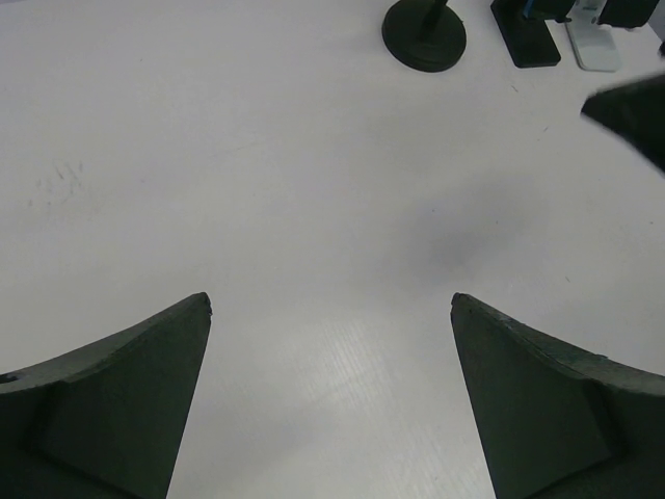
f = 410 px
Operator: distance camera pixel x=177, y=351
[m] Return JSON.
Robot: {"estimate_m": 0.12}
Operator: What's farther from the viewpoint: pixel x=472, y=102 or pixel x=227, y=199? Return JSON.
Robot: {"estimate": "pixel x=472, y=102"}
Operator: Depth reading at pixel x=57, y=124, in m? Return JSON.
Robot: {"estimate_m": 0.41}
